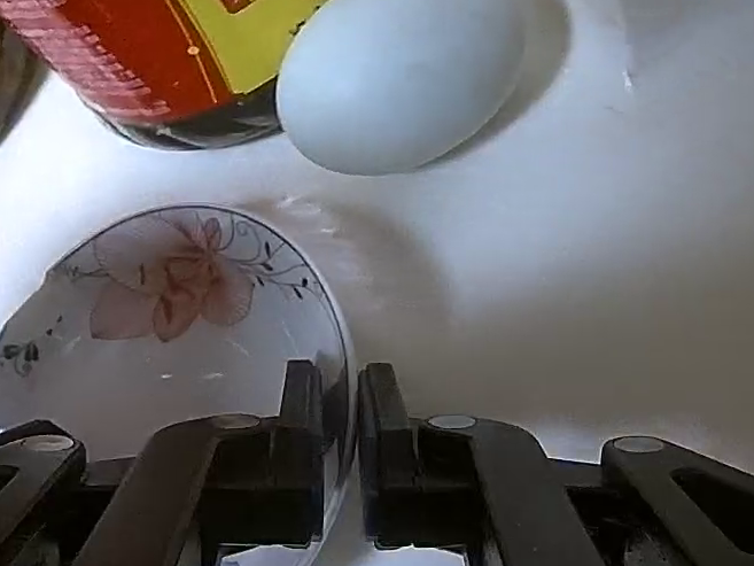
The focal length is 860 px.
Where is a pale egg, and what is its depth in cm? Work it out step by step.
Location: (410, 60)
Edge pixels: (284, 127), (522, 8)
Apparent size = √((522 - 284)² + (127 - 8)²) = 266 px
True size ≈ 6.0 cm
Distance = focal length × true size / apparent size = 860 × 6.0 / 266 = 19.4 cm
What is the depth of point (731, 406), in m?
0.148
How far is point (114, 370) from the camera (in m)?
0.178
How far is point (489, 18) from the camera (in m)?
0.184
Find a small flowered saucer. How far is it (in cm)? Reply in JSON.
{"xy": [180, 313], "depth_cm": 17.6}
